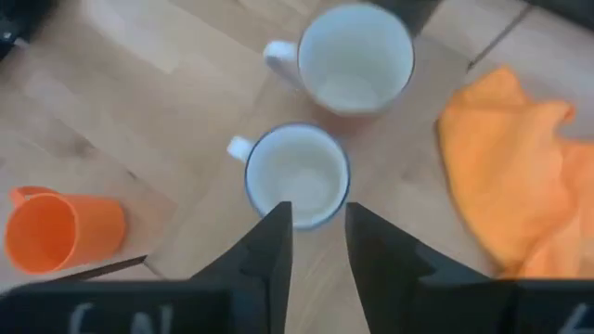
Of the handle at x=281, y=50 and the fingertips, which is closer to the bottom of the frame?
The fingertips
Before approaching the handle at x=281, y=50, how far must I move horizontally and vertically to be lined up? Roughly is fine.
2 cm to the left, 6 cm up
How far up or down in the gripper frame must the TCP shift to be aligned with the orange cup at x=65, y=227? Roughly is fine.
15 cm down
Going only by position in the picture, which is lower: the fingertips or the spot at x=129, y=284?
The spot at x=129, y=284
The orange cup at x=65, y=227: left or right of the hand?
Left
